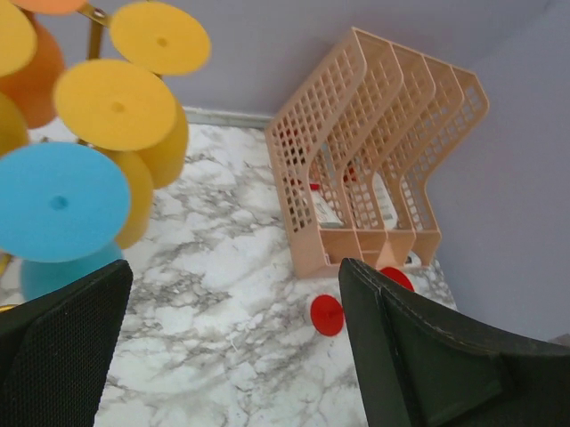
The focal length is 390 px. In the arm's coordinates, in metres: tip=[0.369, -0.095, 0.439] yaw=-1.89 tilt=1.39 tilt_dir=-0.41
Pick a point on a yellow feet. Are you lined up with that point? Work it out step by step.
Yellow feet: pixel (115, 104)
Spot straight below the gripper: (87, 375)
Gap right in the picture ≈ -0.051 m (as if seen from straight overhead; perspective puts the point's pixel right of the landing spot)
Gap up in the picture ≈ 0.129 m
Picture right, in the arm's axes = (cos(yaw), sin(yaw)) = (cos(-1.89), sin(-1.89)) = (-0.314, -0.949)
Picture up, in the arm's axes = (-sin(yaw), cos(yaw)) = (0.949, -0.314)
Move = gap right · picture right + gap up · picture up = -0.051 · (-0.314, -0.949) + 0.129 · (0.949, -0.314) = (0.138, 0.008) m
New position = tip + move = (0.369, -0.095) + (0.138, 0.008) = (0.507, -0.087) m
Length of the move = √(0.138² + 0.008²) = 0.138 m
Lined up (within 0.02 m)? 0.138 ≥ 0.02, so no
